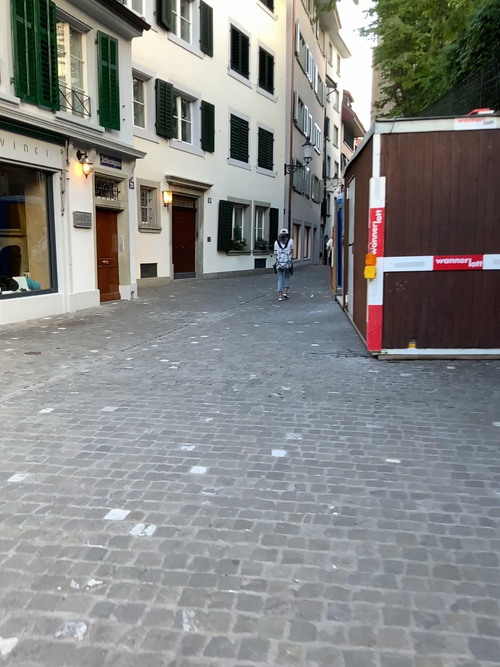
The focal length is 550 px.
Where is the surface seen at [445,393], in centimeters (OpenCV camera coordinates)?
(159, 55, 450)

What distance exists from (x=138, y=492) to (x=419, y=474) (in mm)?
1491

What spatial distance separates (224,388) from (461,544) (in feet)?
9.12

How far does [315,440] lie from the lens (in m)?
3.53

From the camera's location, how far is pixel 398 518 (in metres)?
2.52

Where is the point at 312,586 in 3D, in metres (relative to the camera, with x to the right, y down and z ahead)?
(0.23, 0.96, 2.04)

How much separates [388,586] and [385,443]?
4.81ft

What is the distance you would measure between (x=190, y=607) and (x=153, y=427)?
200cm

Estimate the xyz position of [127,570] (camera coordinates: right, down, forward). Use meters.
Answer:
(-0.47, 0.95, 2.16)

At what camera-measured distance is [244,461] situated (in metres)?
3.23

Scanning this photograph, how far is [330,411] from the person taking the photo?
410 cm

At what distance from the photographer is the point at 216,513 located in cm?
262

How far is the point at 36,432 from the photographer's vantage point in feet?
12.4

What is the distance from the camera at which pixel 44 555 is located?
7.50 feet

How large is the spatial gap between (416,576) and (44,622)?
4.40 feet

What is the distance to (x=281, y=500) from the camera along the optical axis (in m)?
2.73

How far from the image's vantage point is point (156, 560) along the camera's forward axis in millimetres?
2230
